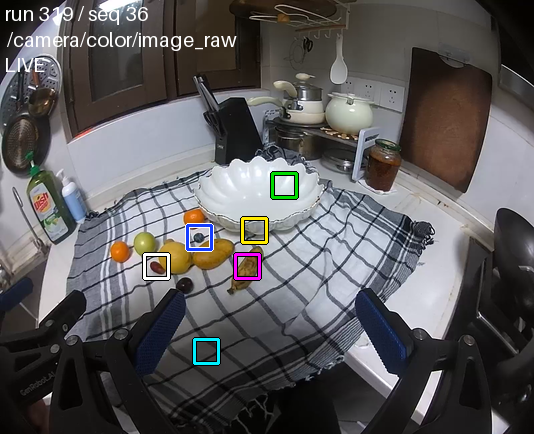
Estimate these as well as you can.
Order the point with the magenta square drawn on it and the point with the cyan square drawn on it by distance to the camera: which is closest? the point with the cyan square drawn on it
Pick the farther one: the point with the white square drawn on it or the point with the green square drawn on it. the point with the green square drawn on it
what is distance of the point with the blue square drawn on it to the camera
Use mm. 390 mm
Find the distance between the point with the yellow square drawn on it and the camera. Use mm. 366 mm
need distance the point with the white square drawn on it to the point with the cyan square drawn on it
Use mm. 179 mm
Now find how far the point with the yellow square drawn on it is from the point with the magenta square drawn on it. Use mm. 73 mm
